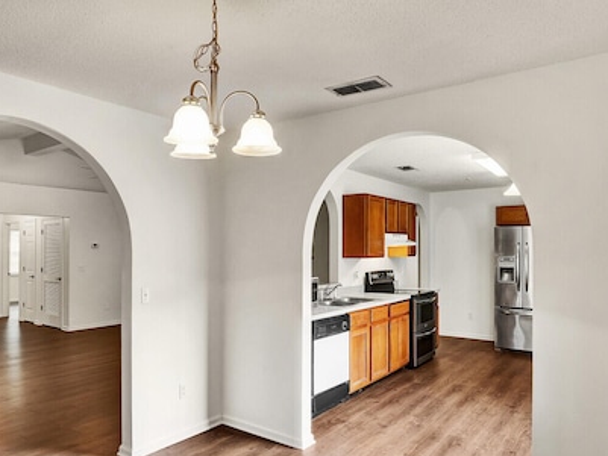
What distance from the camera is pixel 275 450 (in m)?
3.73

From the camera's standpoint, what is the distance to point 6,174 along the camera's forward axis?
7.77 m

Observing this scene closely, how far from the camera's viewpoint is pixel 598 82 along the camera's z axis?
2.77 meters

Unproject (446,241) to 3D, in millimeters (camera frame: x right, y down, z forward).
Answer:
(2397, 236, 8614)

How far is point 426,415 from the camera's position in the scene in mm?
4572

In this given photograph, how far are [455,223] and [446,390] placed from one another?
376 centimetres

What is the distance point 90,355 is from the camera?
6891mm

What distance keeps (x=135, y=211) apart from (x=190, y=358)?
1295 millimetres

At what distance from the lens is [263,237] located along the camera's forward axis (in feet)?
13.3

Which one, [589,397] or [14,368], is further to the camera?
[14,368]

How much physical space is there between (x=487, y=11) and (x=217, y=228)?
272 cm

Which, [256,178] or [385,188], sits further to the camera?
[385,188]

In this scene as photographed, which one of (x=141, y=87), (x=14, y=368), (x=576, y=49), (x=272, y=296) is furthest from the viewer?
(x=14, y=368)

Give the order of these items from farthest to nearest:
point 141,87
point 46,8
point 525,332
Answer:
point 525,332, point 141,87, point 46,8

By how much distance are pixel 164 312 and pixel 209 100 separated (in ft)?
7.74

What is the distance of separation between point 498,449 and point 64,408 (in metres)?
3.82

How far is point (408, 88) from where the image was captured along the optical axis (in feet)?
10.7

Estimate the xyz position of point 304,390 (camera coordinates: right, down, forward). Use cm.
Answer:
(-1, 125, 383)

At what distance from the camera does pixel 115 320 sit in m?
9.65

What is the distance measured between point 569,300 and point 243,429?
266cm

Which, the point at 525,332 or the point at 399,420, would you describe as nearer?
the point at 399,420

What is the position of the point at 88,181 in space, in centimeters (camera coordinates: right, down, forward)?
(-391, -85, 895)

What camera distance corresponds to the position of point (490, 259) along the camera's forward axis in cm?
821
